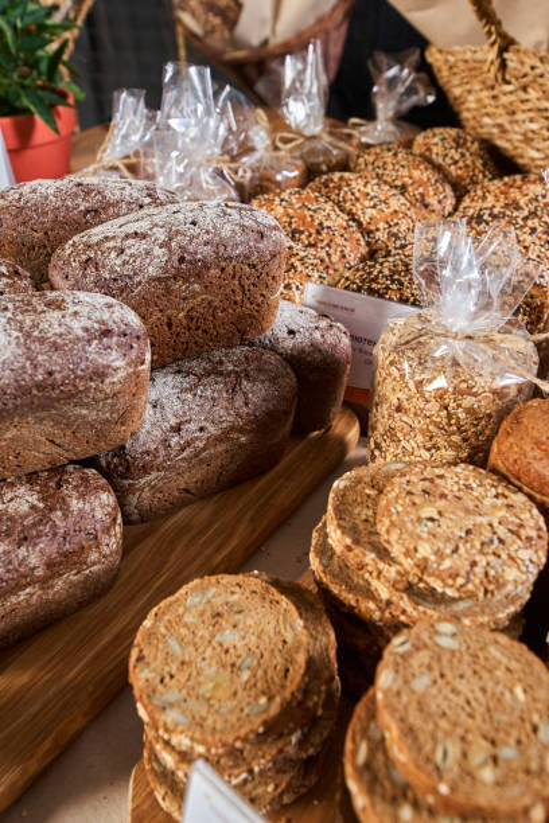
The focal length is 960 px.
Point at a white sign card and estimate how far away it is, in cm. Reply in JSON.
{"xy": [358, 327], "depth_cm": 76.5}
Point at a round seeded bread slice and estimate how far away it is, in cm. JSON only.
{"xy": [407, 600], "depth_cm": 48.9}
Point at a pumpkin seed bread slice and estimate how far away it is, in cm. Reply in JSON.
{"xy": [220, 664], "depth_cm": 46.9}
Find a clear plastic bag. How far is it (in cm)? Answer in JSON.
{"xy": [455, 351], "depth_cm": 62.0}
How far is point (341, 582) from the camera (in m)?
0.516
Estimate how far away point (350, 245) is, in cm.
86.9
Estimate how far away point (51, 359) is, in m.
0.546
